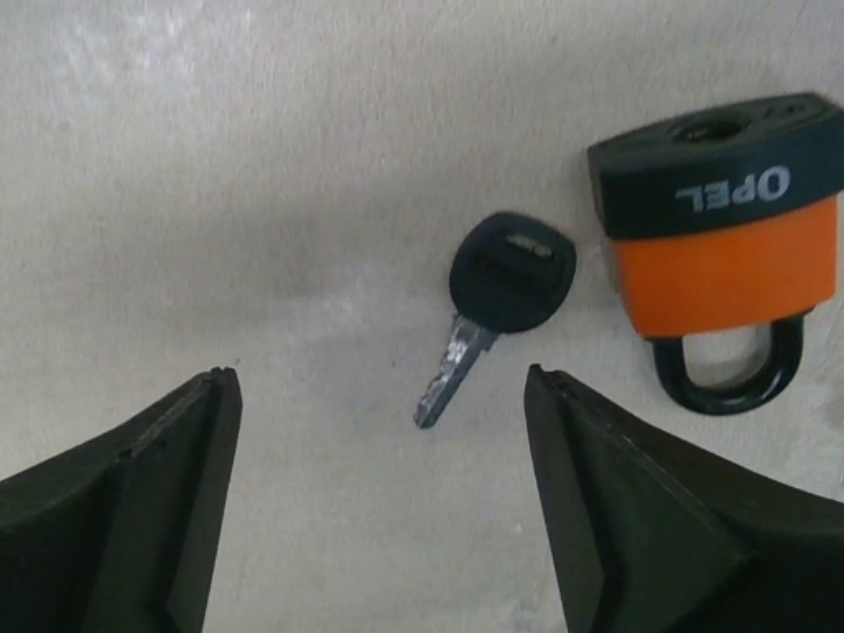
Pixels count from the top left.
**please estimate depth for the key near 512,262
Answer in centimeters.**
The depth is 16.1 cm.

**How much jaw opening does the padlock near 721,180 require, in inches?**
About 1.6 in, judging by the image.

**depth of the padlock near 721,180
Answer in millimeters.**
About 130 mm from the camera.

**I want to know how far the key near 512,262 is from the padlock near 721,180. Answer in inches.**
Roughly 1.9 in in a straight line.

